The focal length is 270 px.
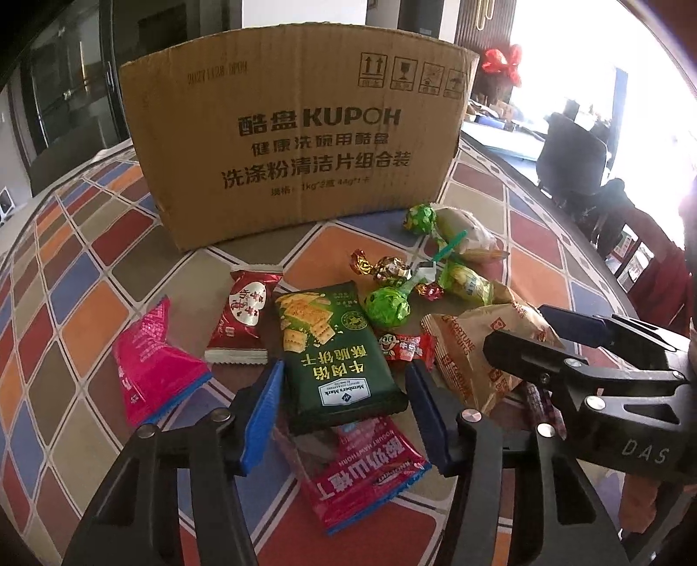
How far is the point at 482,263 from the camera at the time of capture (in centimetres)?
19.1

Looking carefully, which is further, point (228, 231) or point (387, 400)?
point (228, 231)

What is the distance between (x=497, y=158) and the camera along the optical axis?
13.60 inches

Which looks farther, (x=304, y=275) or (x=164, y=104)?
(x=304, y=275)

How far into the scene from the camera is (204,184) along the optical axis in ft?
0.462

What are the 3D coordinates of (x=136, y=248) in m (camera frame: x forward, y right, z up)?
(0.185, -0.188, 0.043)

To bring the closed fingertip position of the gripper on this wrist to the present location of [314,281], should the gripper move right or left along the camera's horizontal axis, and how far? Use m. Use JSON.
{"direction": "left", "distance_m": 0.020}

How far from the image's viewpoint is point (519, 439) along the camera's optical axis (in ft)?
0.200

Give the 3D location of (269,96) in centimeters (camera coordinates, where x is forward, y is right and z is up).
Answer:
(11.1, -4.1, 10.9)

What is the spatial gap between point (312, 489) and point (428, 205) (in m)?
0.200

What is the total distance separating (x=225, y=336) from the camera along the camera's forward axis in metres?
0.130

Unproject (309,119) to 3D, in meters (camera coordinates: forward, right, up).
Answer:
(0.131, -0.021, 0.104)

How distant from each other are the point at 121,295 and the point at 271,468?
0.170 metres

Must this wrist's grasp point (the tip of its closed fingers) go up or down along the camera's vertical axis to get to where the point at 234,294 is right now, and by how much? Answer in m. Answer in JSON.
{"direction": "up", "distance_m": 0.036}

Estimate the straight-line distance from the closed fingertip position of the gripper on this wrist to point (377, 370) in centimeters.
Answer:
2.3

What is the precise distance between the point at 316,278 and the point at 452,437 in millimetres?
130

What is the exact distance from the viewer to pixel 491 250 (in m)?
0.173

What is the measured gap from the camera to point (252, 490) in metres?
0.097

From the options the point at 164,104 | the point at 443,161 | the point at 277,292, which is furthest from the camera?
the point at 443,161

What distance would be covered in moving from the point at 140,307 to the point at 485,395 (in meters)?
0.226

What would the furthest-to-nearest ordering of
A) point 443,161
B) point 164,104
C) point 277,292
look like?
point 443,161, point 277,292, point 164,104

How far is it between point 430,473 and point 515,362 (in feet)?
0.221

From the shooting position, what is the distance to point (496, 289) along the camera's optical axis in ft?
0.511

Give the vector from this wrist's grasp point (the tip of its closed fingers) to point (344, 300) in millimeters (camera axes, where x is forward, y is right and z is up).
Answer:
(14, 0, 32)

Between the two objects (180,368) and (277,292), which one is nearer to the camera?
(180,368)

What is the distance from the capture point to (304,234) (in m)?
0.198

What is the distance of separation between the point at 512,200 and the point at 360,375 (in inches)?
11.59
